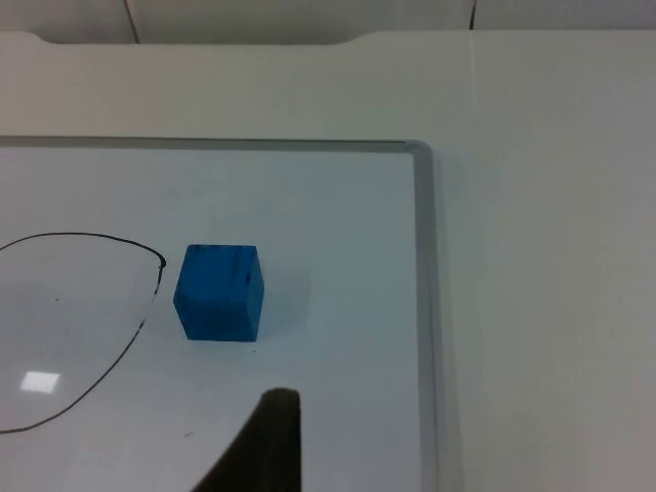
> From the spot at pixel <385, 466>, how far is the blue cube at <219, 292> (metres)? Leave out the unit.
0.153
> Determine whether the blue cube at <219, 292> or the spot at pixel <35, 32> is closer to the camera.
blue cube at <219, 292>
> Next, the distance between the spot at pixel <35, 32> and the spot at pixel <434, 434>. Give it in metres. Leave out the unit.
0.685
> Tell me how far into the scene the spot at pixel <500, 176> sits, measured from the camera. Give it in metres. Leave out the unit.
0.548
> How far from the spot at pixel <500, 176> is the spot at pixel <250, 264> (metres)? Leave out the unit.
0.250
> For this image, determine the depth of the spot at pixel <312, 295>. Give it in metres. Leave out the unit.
0.470
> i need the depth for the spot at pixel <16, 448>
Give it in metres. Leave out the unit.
0.404
